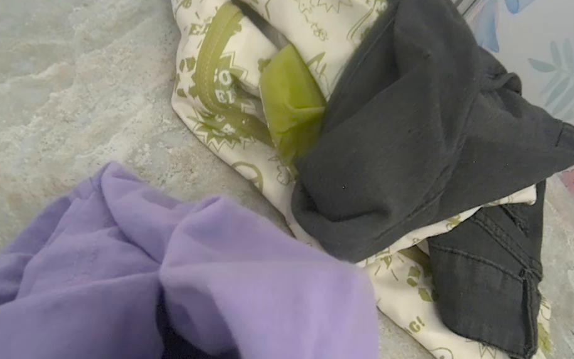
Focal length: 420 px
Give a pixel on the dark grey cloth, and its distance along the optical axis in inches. (426, 104), 10.3 inches
